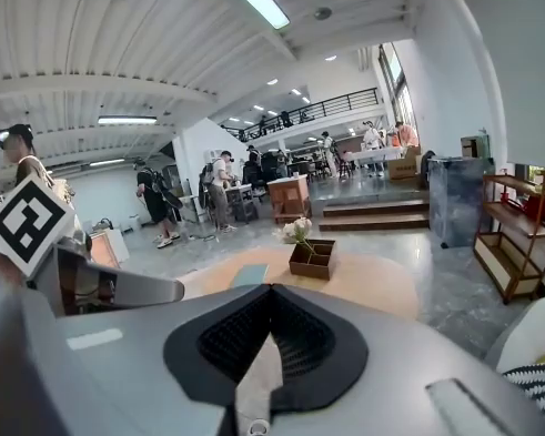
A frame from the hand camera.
Is the surface at (187, 132) located more distant from the camera compared to the surface at (140, 300)? (yes/no)
Yes.

Please tell me the depth of the surface at (400, 252) as seen from the camera. A rough figure will do. Answer in a sentence.
The surface at (400, 252) has a depth from the camera of 1.3 m.

What's the distance to the surface at (157, 245) from the camera position? A rough figure will do. Answer in a sentence.
In this image, the depth of the surface at (157, 245) is roughly 3.0 m.

By what amount is the surface at (355, 85) deeper than the surface at (168, 84)? A rough figure will do. Answer in a sentence.
The extra depth of the surface at (355, 85) over the surface at (168, 84) is 2.0 m.

distance from camera to the surface at (222, 52)? A rough figure will do. Answer in a sentence.
The surface at (222, 52) has a depth from the camera of 1.7 m.

what is distance between the surface at (222, 52) and the surface at (400, 252)
A rough figure will do. Answer in a sentence.
A straight line from the surface at (222, 52) to the surface at (400, 252) would be 3.3 m long.

